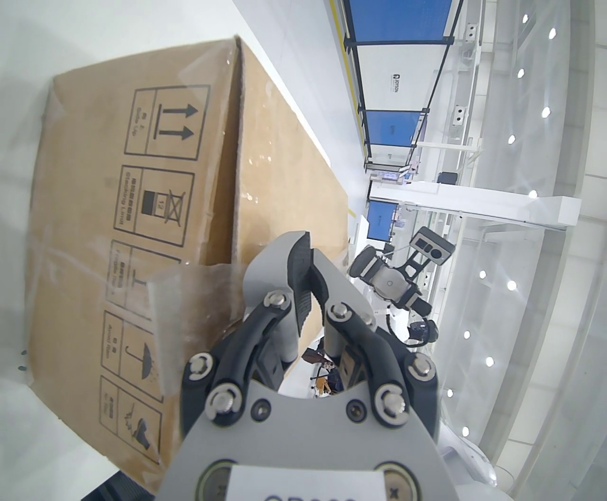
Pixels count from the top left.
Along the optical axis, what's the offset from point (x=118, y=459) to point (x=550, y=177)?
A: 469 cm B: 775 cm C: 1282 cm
A
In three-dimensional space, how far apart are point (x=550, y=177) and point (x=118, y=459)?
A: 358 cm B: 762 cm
B
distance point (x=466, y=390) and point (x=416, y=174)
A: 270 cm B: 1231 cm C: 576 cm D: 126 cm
C
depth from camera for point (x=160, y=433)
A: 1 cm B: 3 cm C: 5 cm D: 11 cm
D
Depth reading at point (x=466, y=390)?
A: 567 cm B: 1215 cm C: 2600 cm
A
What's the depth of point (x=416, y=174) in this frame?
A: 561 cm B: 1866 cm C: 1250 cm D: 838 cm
A
